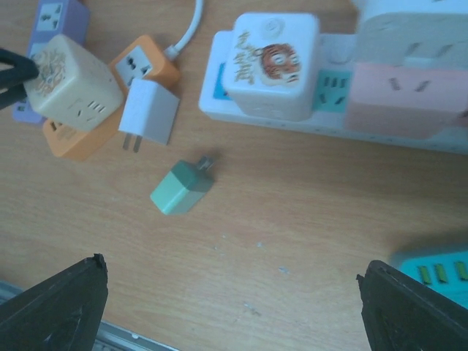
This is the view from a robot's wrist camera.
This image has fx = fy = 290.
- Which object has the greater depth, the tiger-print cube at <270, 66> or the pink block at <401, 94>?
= tiger-print cube
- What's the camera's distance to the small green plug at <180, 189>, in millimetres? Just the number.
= 242
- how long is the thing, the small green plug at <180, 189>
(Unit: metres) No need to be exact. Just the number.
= 0.06
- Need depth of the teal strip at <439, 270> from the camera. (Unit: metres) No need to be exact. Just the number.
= 0.19
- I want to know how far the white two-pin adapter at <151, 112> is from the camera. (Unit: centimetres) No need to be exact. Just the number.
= 26
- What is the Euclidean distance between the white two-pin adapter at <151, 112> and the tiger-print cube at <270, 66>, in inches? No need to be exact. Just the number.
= 5
